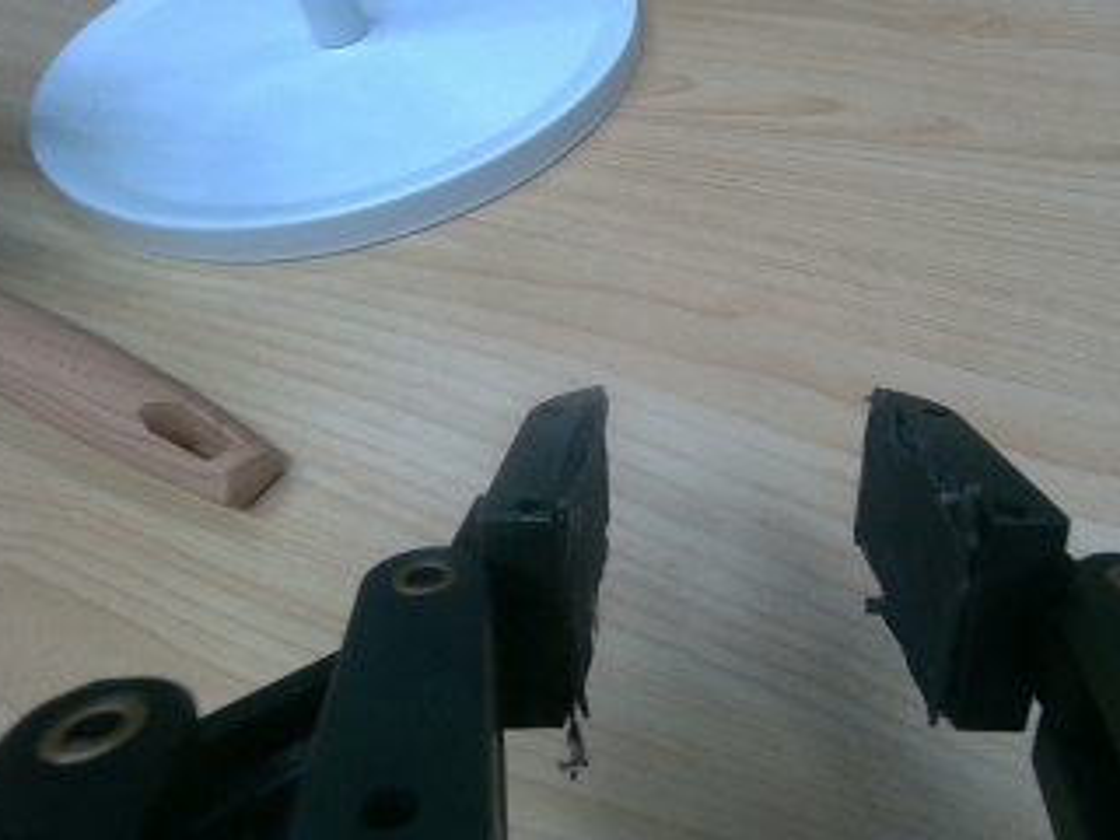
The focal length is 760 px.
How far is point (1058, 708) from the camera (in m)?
0.070
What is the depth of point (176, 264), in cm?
21.9
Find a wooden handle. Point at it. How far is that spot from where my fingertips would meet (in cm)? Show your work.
Where the fingertips would meet: at (720, 463), depth ~ 11.2 cm
Wooden handle: at (50, 365), depth ~ 17.4 cm
Forward = object depth - fingertip depth = 17.4 - 11.2 = 6.2 cm
Right of the fingertips ~ -14.9 cm
Down from the fingertips ~ -1.9 cm
Distance = sqrt(forward**2 + right**2 + down**2) = sqrt(6.2**2 + (-14.9)**2 + (-1.9)**2) = 16.2 cm
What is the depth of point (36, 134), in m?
0.245
